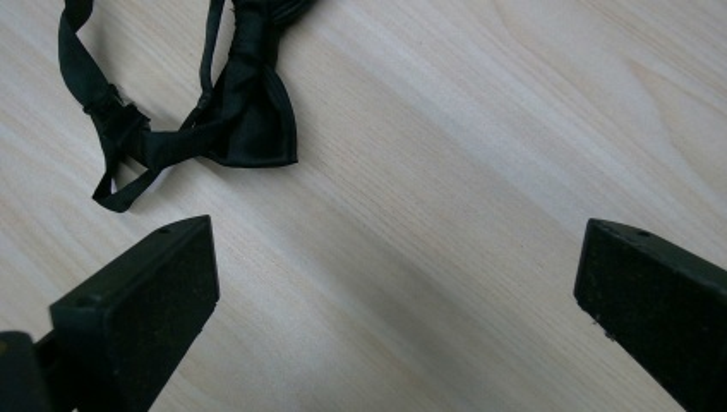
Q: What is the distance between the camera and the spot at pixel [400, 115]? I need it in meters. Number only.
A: 0.153
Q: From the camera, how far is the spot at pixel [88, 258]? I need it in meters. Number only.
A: 0.156
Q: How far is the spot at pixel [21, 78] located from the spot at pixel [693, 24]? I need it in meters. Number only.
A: 0.282
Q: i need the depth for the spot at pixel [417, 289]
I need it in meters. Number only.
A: 0.149
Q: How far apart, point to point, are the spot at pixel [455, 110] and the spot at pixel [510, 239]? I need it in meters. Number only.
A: 0.056
